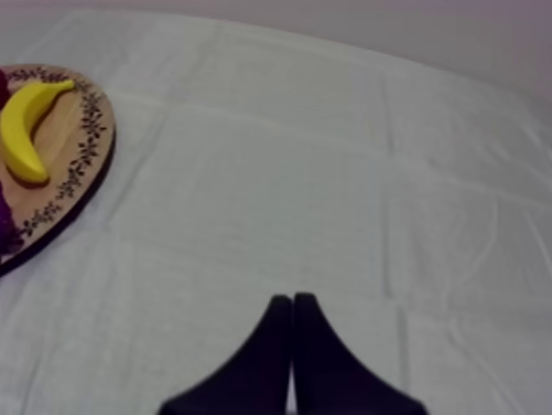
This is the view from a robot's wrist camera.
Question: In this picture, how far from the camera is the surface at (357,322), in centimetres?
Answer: Estimated at 29.9 centimetres.

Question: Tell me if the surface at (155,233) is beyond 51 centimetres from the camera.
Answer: No.

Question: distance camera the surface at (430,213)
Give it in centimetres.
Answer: About 38.8 centimetres from the camera.

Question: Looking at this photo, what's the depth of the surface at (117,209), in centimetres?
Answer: Roughly 32.2 centimetres from the viewpoint.

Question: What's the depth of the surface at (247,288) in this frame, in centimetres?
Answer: 29.8 centimetres or so.

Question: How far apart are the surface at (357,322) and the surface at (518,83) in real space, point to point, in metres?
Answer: 0.552 metres

